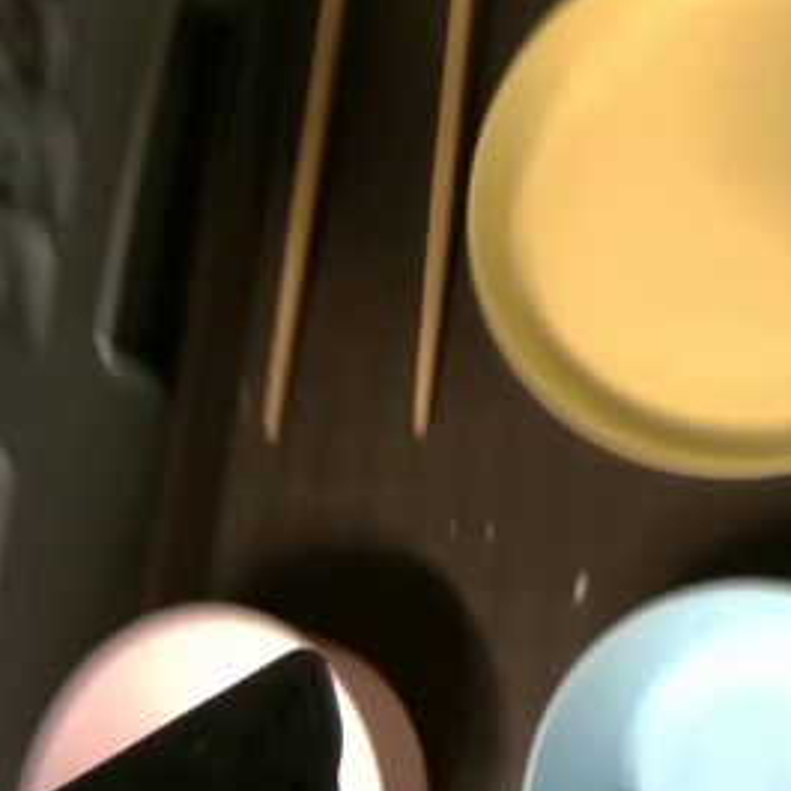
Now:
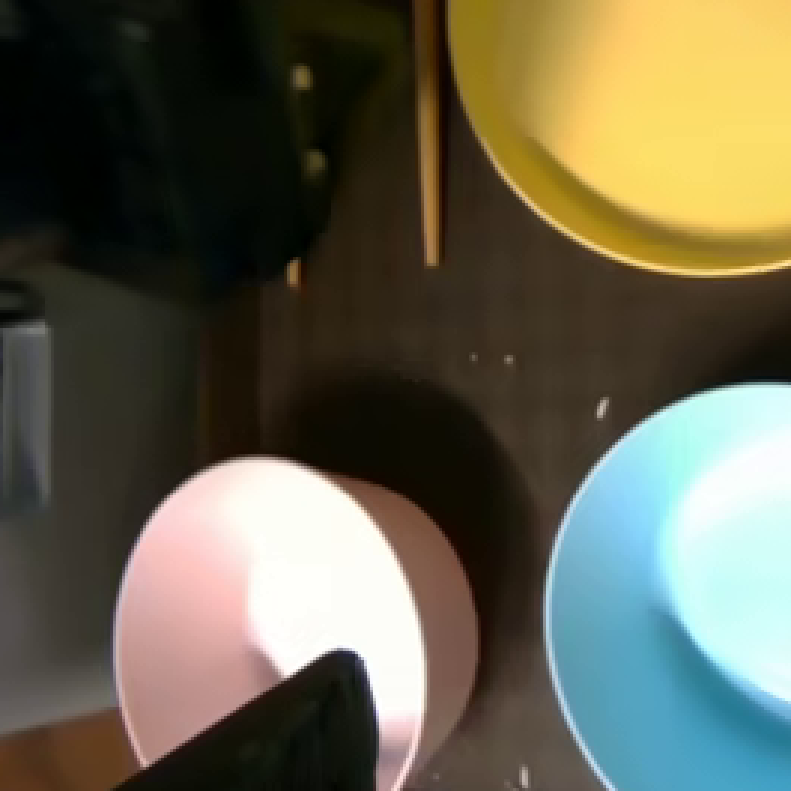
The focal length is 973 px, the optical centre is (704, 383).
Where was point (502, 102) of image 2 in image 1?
[511, 277]
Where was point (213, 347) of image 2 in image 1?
[174, 488]
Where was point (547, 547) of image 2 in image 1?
[525, 727]
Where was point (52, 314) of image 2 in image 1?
[13, 445]
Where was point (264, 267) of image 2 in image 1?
moved
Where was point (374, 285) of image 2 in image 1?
[357, 441]
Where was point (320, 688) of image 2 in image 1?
on the gripper
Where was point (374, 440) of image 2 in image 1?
[338, 599]
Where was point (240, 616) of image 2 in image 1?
hidden
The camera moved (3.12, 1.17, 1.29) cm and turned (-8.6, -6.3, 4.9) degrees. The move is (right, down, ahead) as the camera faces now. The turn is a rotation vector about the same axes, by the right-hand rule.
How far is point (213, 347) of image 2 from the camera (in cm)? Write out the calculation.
Same point in image 1: (174, 488)
Lens distortion: small
Without the rotation = (174, 488) rotated by (8.6, 6.3, -4.9) degrees = (313, 378)
Disparity in x = 313 - 213 = 100 px
Pixels from centre = 313 - 704 = -391 px
Depth = (focal length * move right - pixels from centre * move ahead) / disparity = (973 * 3.12 - (-391) * 1.29) / 100 = (3035.76 - (-504.39)) / 100 = 3540.15 / 100 = 35.4 cm
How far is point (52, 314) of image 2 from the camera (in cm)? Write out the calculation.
Same point in image 1: (13, 445)
Lens distortion: too large to triangulate
Depth: about 31.3 cm
